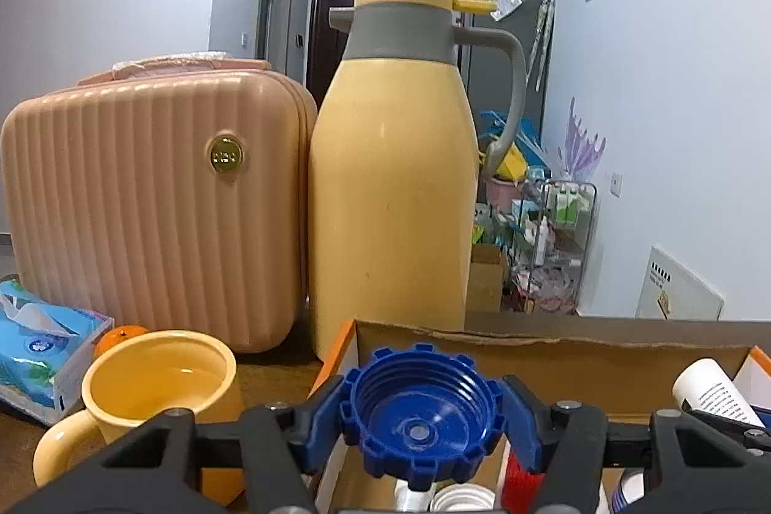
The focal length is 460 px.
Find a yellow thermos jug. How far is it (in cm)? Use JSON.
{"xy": [395, 146], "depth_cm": 31.3}
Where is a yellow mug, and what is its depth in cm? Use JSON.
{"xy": [149, 373], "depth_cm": 25.1}
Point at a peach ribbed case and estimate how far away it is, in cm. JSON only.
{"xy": [125, 221], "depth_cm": 30.8}
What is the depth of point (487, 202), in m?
2.764
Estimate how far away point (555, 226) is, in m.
1.870
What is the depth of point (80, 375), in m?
0.264
